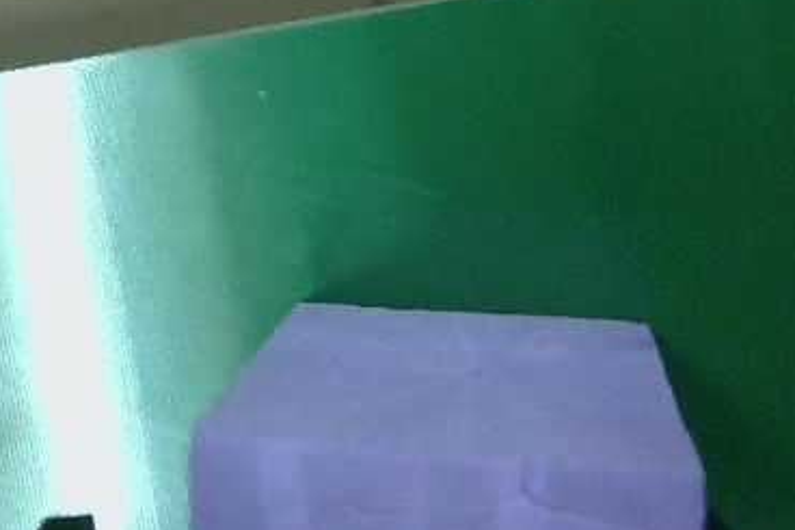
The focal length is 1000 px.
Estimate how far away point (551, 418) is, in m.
0.130
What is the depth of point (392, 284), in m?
0.171
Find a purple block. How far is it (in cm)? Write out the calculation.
Pixel: (443, 502)
Edge pixels: (191, 500), (705, 500)
Size in the image = 705 - 191 = 514 px
True size ≈ 6.3 cm
Distance from the camera = focal length * true size / size in the image = 1000 * 6.3 / 514 = 12.3 cm
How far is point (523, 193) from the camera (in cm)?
16.3
